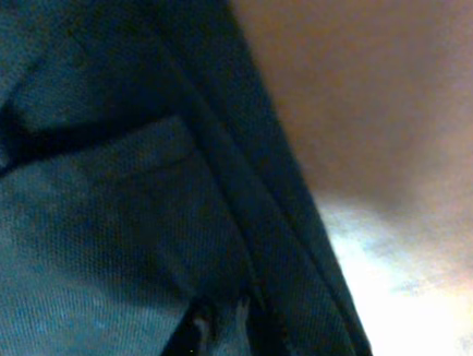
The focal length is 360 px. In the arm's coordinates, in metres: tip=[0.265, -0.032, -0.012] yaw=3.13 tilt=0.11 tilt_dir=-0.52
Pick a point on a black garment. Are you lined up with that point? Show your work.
Black garment: pixel (107, 262)
Where the gripper would land: (222, 325)
Gap right in the picture ≈ -0.028 m
Gap up in the picture ≈ 0.021 m
Picture right, in the arm's axes = (cos(yaw), sin(yaw)) = (cos(3.13), sin(3.13)) = (-1.000, 0.012)
Picture up, in the arm's axes = (-sin(yaw), cos(yaw)) = (-0.012, -1.000)
Move = gap right · picture right + gap up · picture up = -0.028 · (-1.000, 0.012) + 0.021 · (-0.012, -1.000) = (0.028, -0.021) m
New position = tip + move = (0.265, -0.032) + (0.028, -0.021) = (0.293, -0.053) m
Distance to move = √(0.028² + (-0.021)²) = 0.035 m
Lined up (within 0.02 m)? 0.035 ≥ 0.02, so no
